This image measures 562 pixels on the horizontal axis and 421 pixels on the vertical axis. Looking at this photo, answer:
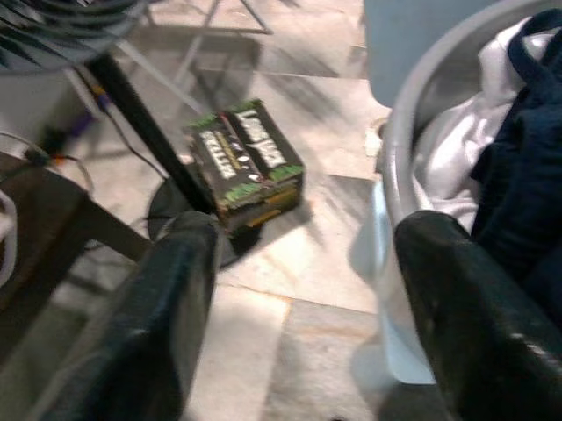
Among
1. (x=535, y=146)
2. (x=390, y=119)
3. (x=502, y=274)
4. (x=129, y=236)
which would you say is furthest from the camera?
(x=129, y=236)

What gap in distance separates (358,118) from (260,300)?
0.553 metres

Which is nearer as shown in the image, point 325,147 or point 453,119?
point 453,119

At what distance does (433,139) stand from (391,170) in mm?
80

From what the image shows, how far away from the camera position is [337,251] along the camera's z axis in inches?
33.09

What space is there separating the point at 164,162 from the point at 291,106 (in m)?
0.472

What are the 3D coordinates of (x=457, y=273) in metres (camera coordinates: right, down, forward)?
(0.035, 0.013, 0.070)

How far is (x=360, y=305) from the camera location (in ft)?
2.580

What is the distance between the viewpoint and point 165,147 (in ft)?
2.136

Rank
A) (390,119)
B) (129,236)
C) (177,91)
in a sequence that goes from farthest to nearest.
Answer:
(177,91), (129,236), (390,119)

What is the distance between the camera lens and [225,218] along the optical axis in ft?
2.518

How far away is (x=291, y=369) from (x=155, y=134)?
0.543 m

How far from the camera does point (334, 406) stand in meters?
0.711

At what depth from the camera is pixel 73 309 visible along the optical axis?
2.805 ft

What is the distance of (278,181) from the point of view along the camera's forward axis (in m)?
0.755

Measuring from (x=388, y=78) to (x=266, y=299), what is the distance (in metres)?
0.580

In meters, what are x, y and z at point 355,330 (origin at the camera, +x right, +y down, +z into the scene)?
(0.157, 0.260, 0.766)

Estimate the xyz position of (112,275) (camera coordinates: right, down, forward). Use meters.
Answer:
(-0.421, 0.163, 0.877)

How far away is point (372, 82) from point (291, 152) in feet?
1.385

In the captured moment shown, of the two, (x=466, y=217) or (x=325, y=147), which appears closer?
(x=466, y=217)

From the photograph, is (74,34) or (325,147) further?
(325,147)

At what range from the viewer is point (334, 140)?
0.958m

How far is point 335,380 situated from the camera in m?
0.731
